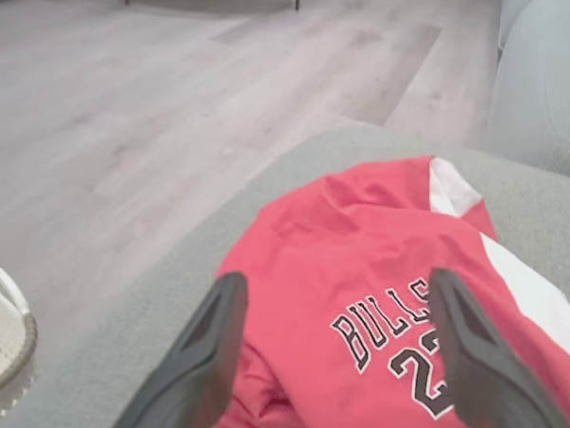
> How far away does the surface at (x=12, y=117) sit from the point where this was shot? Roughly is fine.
Roughly 1.1m.
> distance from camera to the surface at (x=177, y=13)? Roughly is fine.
Roughly 1.9m.
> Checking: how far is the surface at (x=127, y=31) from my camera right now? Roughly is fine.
Roughly 1.7m.
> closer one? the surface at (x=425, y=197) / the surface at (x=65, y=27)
The surface at (x=425, y=197).
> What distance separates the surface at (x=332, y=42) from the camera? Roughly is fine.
Roughly 1.8m.
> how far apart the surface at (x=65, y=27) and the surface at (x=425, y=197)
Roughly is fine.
Roughly 1.7m.
